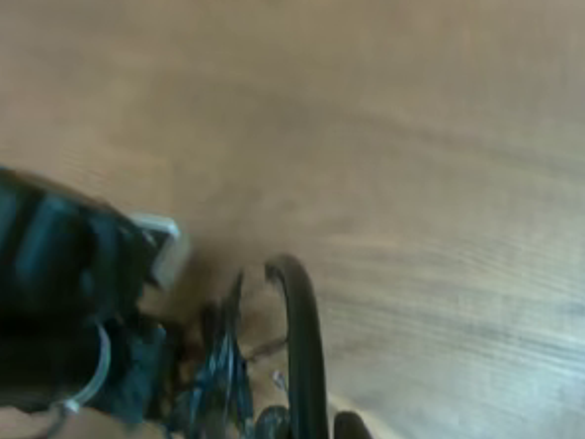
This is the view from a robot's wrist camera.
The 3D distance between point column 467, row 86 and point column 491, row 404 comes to 23.8 centimeters.
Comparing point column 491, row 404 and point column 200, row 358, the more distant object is point column 200, row 358.
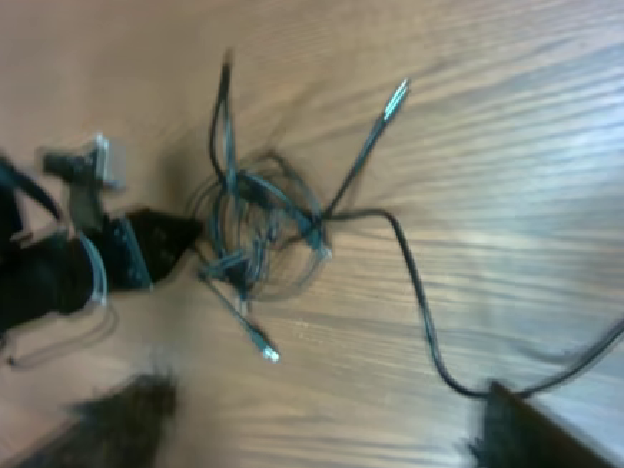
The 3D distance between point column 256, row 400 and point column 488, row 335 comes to 23.5 centimeters.
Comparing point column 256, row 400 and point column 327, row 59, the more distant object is point column 256, row 400.
